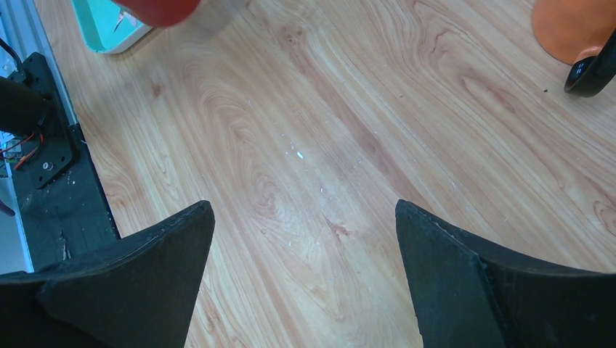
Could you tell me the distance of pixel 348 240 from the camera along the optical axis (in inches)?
9.96

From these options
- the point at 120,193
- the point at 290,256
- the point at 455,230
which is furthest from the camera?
the point at 120,193

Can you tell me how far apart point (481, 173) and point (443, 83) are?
79 mm

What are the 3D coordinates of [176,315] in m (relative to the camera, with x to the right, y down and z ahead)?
(-0.045, 0.050, 0.109)

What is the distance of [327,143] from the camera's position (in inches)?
10.85

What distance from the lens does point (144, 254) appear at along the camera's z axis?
88mm

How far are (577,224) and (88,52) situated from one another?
551 mm

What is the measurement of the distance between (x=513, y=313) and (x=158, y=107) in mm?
369

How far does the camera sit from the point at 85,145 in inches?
14.87

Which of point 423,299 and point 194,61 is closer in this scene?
point 423,299

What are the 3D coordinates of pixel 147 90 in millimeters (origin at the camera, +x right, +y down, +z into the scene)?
(-184, -96, 362)

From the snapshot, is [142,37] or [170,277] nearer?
[170,277]

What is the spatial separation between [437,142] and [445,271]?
0.171 metres

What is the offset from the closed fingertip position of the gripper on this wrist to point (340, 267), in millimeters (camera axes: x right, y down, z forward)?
(34, 59, 101)

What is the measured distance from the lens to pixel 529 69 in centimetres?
23.4

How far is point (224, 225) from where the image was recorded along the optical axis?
293 mm

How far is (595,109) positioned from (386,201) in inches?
6.15

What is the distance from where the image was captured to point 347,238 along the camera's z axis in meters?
0.253

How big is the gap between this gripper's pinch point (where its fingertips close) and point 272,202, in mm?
134

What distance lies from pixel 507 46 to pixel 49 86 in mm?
525

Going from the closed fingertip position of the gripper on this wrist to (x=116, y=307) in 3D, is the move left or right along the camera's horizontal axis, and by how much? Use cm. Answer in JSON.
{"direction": "left", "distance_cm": 4.0}

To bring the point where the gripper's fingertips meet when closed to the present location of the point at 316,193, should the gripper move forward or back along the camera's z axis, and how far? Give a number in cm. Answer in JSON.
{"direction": "forward", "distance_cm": 12.0}

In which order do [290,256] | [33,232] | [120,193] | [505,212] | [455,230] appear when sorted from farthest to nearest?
[33,232] → [120,193] → [290,256] → [505,212] → [455,230]

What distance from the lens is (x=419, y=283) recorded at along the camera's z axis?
0.118 meters

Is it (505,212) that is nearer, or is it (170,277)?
(170,277)

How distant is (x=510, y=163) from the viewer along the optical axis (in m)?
0.226

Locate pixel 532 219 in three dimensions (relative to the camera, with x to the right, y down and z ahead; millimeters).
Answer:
(158, 33, 214)
